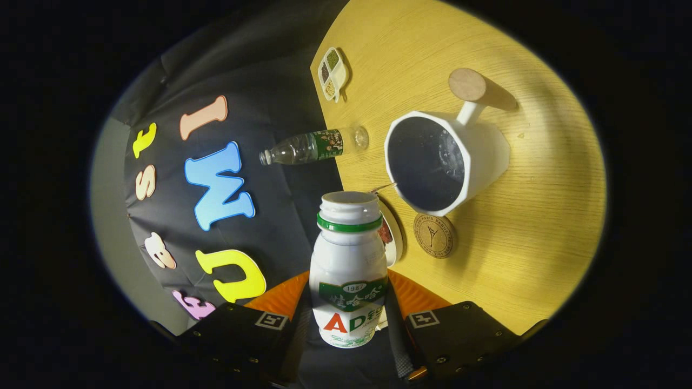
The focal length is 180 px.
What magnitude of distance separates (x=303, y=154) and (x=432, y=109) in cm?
23.2

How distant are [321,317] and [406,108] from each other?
1.013 ft

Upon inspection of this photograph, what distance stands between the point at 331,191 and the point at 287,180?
0.586 ft

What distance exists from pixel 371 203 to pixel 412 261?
34.0cm

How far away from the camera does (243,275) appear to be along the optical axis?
60.9cm

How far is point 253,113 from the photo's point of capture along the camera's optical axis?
584 millimetres

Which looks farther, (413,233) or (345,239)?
(413,233)

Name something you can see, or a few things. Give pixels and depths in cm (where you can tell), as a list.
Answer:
- clear water bottle (313, 147)
- small three-part seasoning dish (332, 73): 32.5 cm
- wooden table (540, 227)
- white cup (486, 156): 9.5 cm
- round brown coaster (433, 235): 26.6 cm
- white juice bottle (348, 270): 9.7 cm

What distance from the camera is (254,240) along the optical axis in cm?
62.9

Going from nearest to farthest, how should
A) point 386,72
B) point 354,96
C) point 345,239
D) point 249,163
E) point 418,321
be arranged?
point 418,321, point 345,239, point 386,72, point 354,96, point 249,163

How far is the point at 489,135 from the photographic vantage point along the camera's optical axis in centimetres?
10.1

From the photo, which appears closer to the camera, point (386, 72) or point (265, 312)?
point (265, 312)

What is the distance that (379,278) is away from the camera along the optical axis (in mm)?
105

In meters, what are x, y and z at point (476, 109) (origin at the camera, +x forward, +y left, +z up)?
(0.074, -0.078, 0.066)

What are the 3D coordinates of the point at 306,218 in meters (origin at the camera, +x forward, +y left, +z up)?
(0.679, 0.175, -0.076)

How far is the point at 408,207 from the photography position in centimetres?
32.5

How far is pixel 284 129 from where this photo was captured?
63.0cm

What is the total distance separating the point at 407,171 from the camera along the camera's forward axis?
5.81 inches
